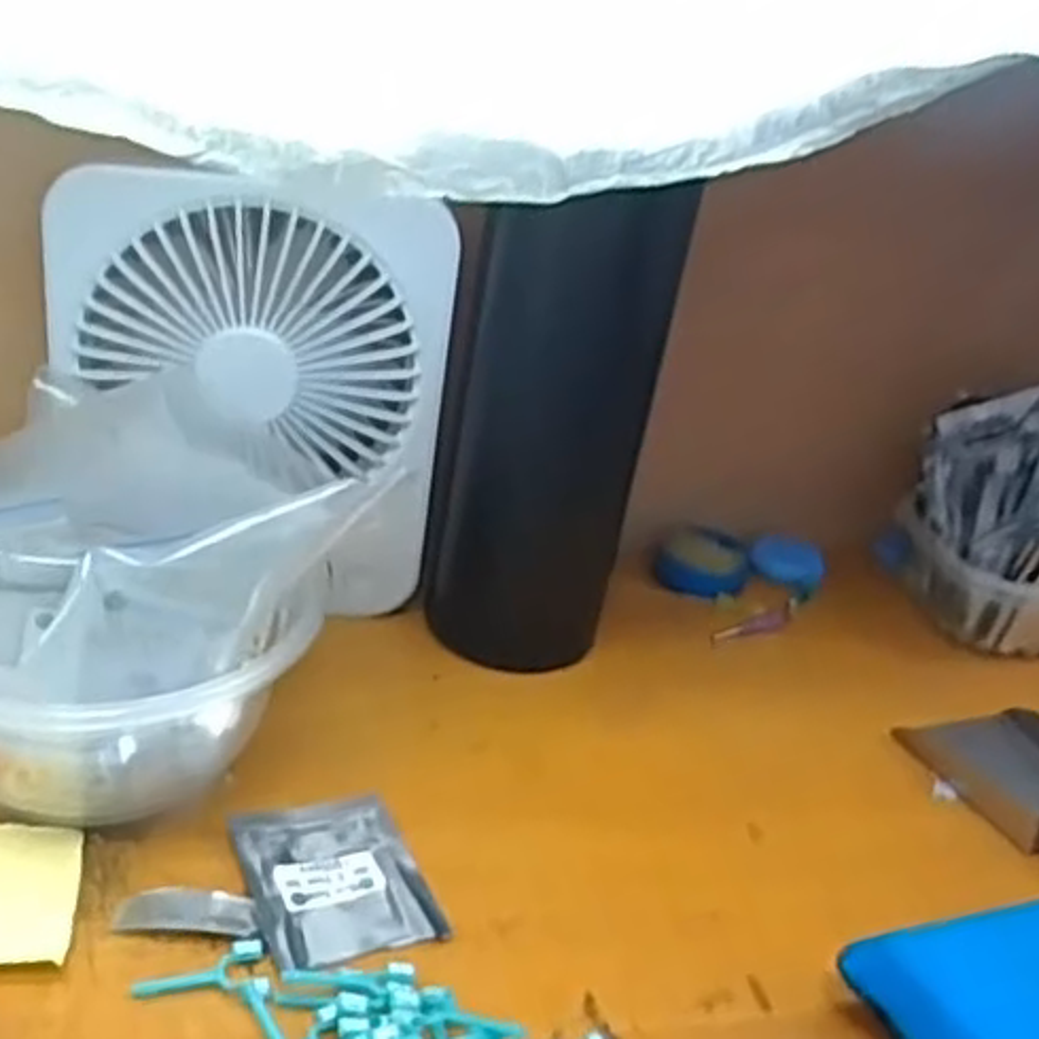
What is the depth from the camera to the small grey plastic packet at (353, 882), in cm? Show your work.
Edge pixels: (258, 928), (430, 886)
Physical size across the view ≈ 5.0 cm
Apparent size = √((430 - 258)² + (928 - 886)²) = 177 px
Focal length ≈ 1220 px
Depth = focal length × physical size / apparent size = 1220 × 5.0 / 177 = 34.5 cm
